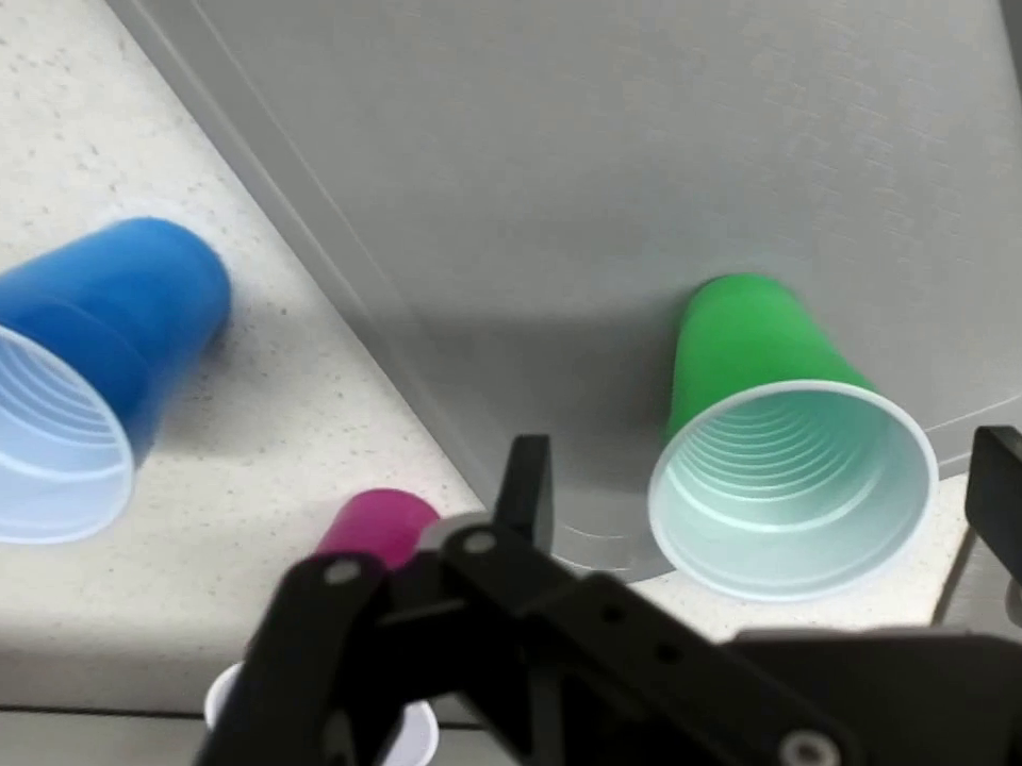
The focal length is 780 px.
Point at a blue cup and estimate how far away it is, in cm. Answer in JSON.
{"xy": [76, 373], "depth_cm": 23.1}
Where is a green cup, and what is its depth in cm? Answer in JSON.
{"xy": [790, 442], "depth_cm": 31.4}
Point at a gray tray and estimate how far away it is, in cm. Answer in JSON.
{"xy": [608, 192], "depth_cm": 32.1}
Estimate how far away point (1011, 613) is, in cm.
45.0
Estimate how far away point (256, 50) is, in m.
0.29
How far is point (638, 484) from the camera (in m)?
0.40
